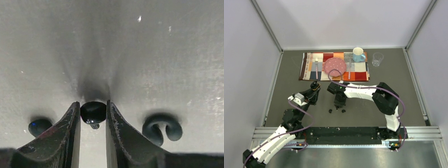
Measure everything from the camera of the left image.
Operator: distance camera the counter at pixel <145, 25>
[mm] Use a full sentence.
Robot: The counter at pixel <145, 25> lies at roughly 109 millimetres from the camera.
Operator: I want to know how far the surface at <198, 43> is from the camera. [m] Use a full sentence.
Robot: Along the camera's viewing axis, the surface at <198, 43> is 0.114 metres out.
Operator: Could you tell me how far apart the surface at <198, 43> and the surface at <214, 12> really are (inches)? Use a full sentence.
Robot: The distance from the surface at <198, 43> to the surface at <214, 12> is 0.7 inches.
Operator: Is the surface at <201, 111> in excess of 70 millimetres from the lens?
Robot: yes
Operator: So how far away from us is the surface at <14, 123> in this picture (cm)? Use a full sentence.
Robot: In camera coordinates, the surface at <14, 123> has a depth of 18.3 centimetres.
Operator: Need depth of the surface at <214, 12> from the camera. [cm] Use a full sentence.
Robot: From where the picture was taken, the surface at <214, 12> is about 10.2 centimetres away.
